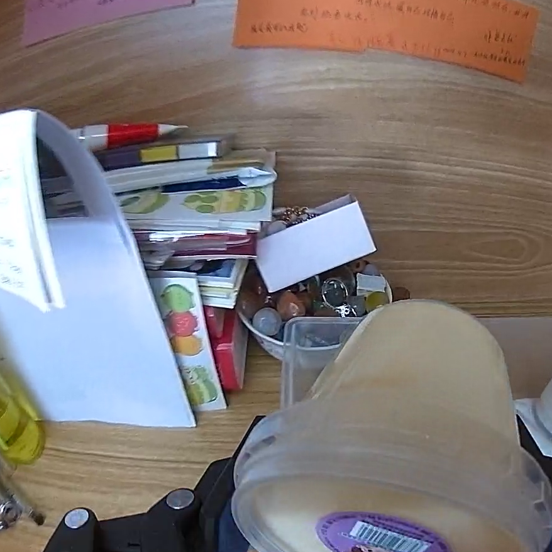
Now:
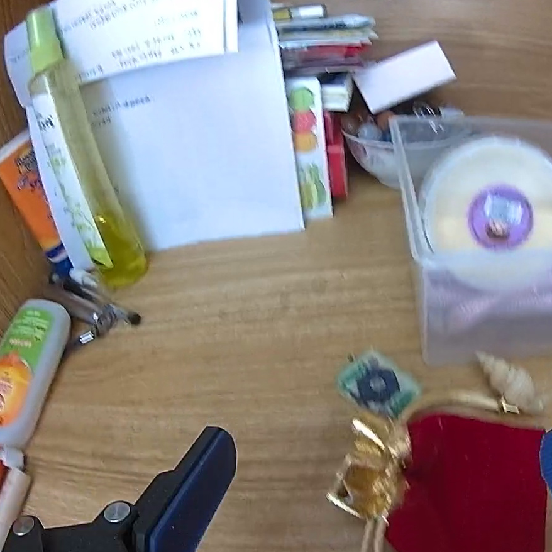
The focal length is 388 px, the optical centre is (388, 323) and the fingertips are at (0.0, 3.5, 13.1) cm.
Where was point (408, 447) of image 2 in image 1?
out of view
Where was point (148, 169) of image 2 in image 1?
[29, 344]
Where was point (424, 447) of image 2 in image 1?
out of view
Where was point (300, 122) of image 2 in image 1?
[179, 323]
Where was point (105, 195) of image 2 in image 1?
out of view
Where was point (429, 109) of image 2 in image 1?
[341, 283]
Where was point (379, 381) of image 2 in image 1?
out of view
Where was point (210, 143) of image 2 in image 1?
[83, 340]
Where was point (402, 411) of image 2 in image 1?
out of view
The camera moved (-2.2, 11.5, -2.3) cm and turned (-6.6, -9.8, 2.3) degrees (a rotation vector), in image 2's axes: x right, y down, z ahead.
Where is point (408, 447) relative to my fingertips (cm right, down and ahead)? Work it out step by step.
In image 1: out of view, so can't triangulate
Depth: about 13.6 cm
Right of the camera: about 0.7 cm
Down from the camera: about 4.5 cm
Offset = (right, down, depth) - fingertips = (0.7, 4.5, 13.6) - (0.0, 3.5, 13.1) = (0.7, 1.0, 0.5) cm
If I closed now, would that point be between the fingertips? maybe
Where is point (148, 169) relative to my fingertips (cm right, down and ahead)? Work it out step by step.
In image 1: (29, 344)
Lens distortion: too large to triangulate
Depth: about 22.2 cm
Right of the camera: about -17.1 cm
Down from the camera: about -11.0 cm
Offset = (right, down, depth) - fingertips = (-17.1, -11.0, 22.2) - (0.0, 3.5, 13.1) = (-17.1, -14.5, 9.1) cm
If I closed now, would that point be between the fingertips? no
